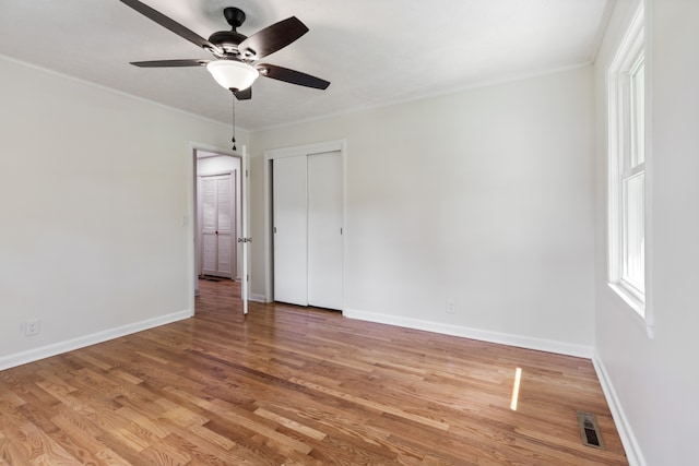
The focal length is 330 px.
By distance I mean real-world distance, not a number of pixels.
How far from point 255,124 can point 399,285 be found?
9.25 feet

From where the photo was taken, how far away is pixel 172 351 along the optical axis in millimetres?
2941

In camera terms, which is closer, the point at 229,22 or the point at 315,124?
the point at 229,22

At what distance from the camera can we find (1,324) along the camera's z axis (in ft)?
8.54

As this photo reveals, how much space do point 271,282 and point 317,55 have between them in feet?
10.1

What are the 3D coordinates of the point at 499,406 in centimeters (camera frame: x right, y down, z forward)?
(93, 108, 206)

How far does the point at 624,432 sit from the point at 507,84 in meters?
2.70

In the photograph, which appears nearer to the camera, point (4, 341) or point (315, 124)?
point (4, 341)

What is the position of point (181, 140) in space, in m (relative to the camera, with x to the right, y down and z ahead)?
(-1.96, -1.08, 3.88)

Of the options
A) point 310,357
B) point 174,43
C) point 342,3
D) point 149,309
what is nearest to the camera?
point 342,3

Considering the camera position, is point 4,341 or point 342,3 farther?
point 4,341

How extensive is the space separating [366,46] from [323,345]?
2518mm

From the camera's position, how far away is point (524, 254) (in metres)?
2.96

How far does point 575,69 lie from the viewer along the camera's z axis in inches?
108

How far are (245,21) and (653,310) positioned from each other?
2.61 m

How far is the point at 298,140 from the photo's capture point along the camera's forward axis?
4.32 m

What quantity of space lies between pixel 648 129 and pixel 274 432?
2.30 metres

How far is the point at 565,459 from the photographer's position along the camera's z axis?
159cm

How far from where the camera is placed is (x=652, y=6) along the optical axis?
4.42ft

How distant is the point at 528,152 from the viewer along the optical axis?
2.93 metres

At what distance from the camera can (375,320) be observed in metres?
3.78

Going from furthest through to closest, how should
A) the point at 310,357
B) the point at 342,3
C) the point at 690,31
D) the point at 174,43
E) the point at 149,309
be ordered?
the point at 149,309
the point at 310,357
the point at 174,43
the point at 342,3
the point at 690,31

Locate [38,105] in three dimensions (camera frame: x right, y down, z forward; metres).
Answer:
(-2.59, -1.07, 2.78)
